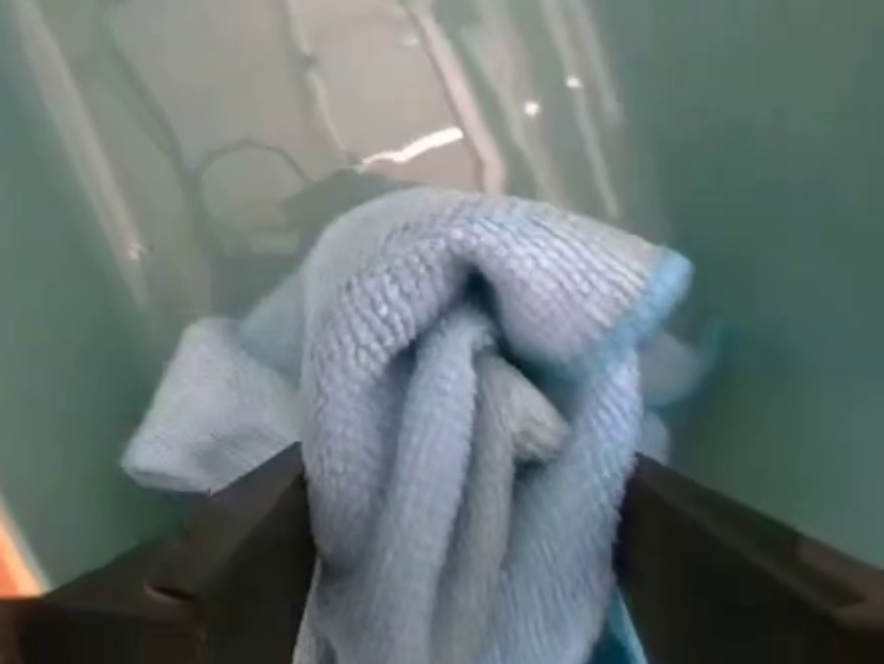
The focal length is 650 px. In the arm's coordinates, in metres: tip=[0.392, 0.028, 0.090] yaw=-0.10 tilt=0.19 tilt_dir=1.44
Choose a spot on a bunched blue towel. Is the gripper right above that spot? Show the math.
Bunched blue towel: at (464, 434)
Where the gripper would land: (469, 467)
Error right in the image: about -0.003 m
Error up in the image: about 0.012 m
Image right, in the arm's axes = (cos(yaw), sin(yaw)) = (cos(-0.10), sin(-0.10)) = (0.995, -0.100)
Image up, in the arm's axes = (-sin(yaw), cos(yaw)) = (0.100, 0.995)
Move = error right * image right + error up * image up = -0.003 * (0.995, -0.100) + 0.012 * (0.100, 0.995) = (-0.002, 0.012) m
Target = tip + move = (0.392, 0.028) + (-0.002, 0.012) = (0.390, 0.040) m
Length of the move = sqrt((-0.002)^2 + 0.012^2) = 0.012 m
Lined up (within 0.02 m)? 0.012 < 0.02, so yes
